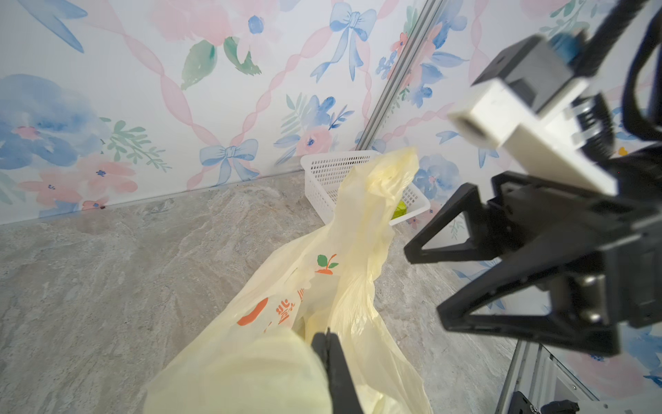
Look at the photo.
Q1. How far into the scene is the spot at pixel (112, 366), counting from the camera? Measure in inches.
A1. Close to 12.1in.

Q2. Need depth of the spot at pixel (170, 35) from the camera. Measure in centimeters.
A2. Maybe 36.4cm.

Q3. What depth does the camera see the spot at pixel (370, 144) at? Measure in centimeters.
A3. Depth: 88.3cm.

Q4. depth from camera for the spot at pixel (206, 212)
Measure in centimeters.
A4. Maybe 51.9cm.

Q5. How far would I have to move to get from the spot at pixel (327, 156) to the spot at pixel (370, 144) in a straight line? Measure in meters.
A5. Estimated: 0.294m.

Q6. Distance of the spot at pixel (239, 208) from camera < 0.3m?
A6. nope

